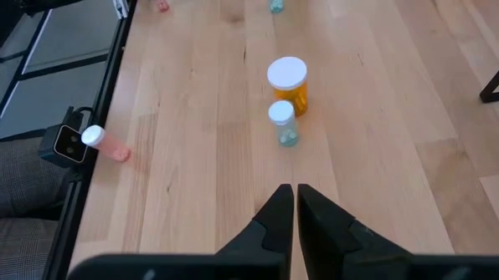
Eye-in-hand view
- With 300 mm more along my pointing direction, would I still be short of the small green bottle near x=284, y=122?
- No
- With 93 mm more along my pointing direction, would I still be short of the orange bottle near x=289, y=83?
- Yes
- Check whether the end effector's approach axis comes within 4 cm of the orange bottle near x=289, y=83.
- Yes
